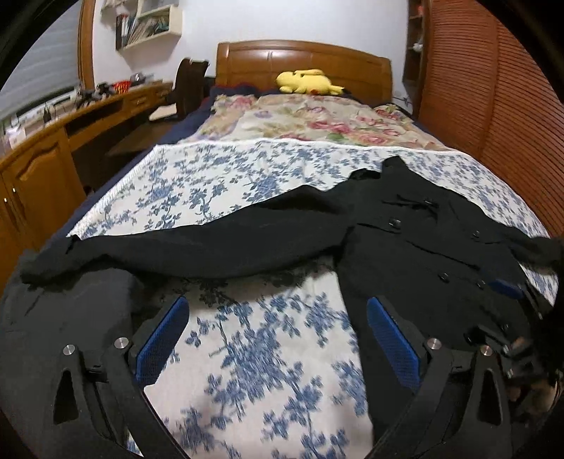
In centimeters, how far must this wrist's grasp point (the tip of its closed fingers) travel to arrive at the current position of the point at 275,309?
10.0

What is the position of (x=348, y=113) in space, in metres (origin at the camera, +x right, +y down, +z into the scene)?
(0.419, -0.730, 1.079)

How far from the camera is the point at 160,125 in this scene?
3.353ft

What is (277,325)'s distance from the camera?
0.685 feet

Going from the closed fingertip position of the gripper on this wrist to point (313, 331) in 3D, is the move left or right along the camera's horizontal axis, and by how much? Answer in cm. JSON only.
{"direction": "right", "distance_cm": 3.7}

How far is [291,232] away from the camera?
0.258 meters

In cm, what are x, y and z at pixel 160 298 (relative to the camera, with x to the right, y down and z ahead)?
(-13.5, 6.9, 22.2)

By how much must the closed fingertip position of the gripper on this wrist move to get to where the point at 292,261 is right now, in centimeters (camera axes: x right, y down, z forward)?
(1.6, -1.1, 9.5)

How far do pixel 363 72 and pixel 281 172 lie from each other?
165.3 centimetres

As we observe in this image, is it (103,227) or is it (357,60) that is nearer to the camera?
(103,227)

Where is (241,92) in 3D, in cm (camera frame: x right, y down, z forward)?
(-23.9, -100.5, 124.3)

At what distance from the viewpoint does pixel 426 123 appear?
114.1 centimetres

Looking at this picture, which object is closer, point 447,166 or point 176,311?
point 176,311

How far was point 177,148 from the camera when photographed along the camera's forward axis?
58.1cm

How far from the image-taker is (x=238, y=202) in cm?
36.2

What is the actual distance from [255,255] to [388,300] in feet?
0.520

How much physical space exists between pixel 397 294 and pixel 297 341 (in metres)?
0.127

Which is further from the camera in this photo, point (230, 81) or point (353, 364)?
point (230, 81)

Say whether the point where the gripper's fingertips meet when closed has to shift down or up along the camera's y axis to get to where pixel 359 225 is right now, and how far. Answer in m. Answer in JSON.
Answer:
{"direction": "up", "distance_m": 0.054}

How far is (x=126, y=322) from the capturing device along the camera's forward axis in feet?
0.471

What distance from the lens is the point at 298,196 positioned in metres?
0.313

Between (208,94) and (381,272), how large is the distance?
5.202 ft

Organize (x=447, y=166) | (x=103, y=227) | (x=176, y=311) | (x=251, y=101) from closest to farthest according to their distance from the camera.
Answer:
(x=176, y=311), (x=103, y=227), (x=447, y=166), (x=251, y=101)

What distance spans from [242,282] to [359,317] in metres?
0.135

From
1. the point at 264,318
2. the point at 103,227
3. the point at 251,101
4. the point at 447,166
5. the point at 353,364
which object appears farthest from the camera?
the point at 251,101

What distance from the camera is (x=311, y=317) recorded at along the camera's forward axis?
21.4 cm

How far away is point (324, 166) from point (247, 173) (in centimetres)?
17.9
